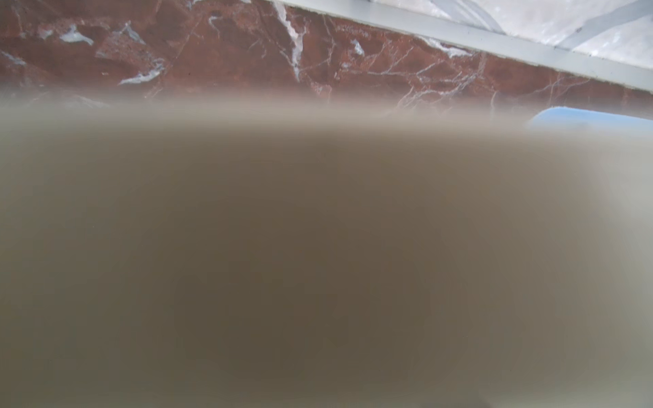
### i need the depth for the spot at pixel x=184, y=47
Approximately 184 millimetres.

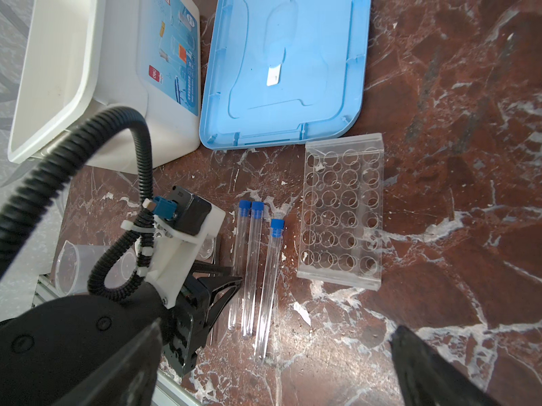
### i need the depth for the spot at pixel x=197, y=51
Approximately 405 millimetres.

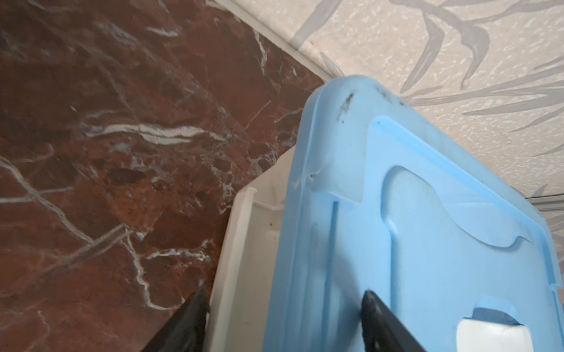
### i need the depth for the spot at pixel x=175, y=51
Approximately 260 millimetres.

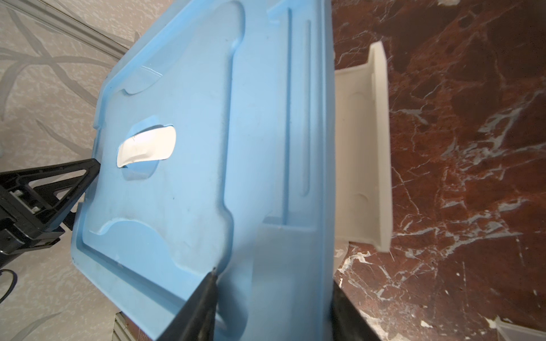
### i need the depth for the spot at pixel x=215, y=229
Approximately 103 millimetres.

